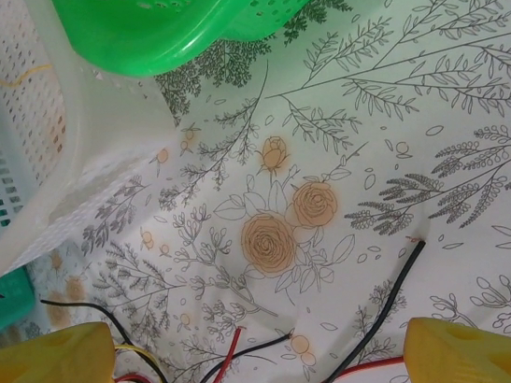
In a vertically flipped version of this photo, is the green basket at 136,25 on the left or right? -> left
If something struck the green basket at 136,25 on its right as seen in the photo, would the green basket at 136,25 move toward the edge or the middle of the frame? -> the edge
